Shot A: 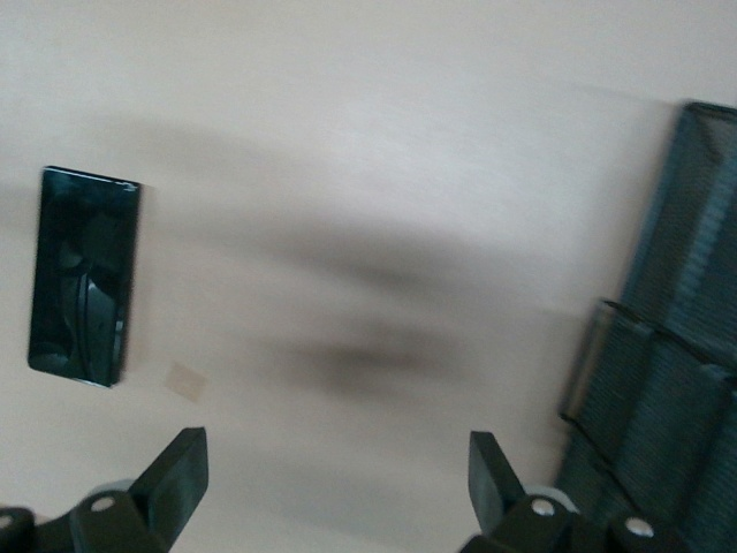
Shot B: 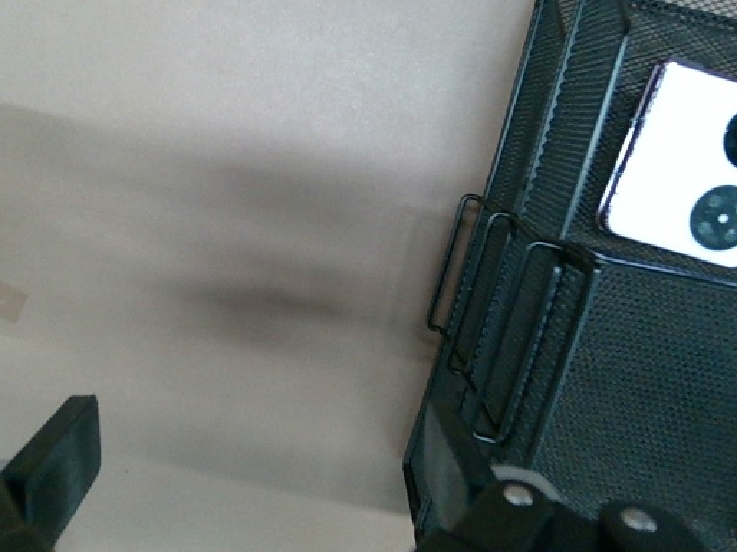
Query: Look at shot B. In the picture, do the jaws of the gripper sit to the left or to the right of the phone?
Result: left
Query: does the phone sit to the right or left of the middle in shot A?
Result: left
